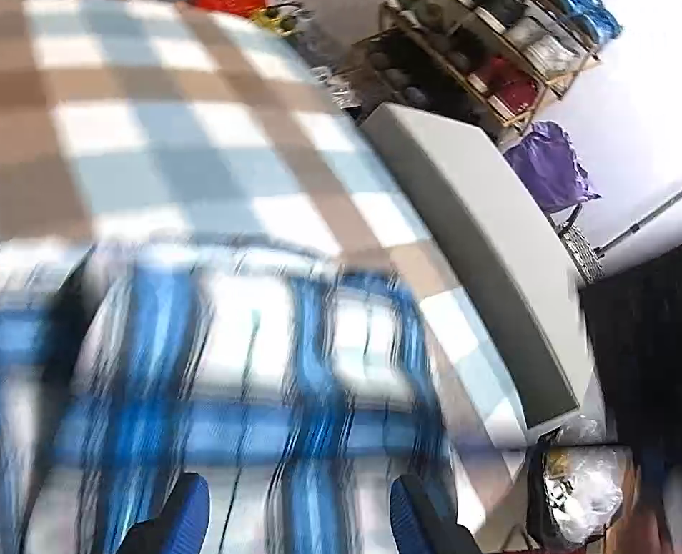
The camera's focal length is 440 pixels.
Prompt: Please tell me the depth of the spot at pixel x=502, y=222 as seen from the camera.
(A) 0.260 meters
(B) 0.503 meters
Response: (B) 0.503 meters

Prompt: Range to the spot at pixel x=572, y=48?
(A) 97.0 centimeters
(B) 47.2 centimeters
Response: (A) 97.0 centimeters

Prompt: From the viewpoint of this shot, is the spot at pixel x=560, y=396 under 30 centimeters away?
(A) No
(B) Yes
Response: (A) No

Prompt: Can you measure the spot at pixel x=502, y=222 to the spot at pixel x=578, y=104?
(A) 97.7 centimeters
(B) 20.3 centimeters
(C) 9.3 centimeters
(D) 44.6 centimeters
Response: (A) 97.7 centimeters

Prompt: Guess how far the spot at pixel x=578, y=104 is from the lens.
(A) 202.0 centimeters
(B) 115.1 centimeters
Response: (B) 115.1 centimeters

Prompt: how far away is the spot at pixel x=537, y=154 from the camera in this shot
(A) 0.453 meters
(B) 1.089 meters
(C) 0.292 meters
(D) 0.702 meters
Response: (B) 1.089 meters

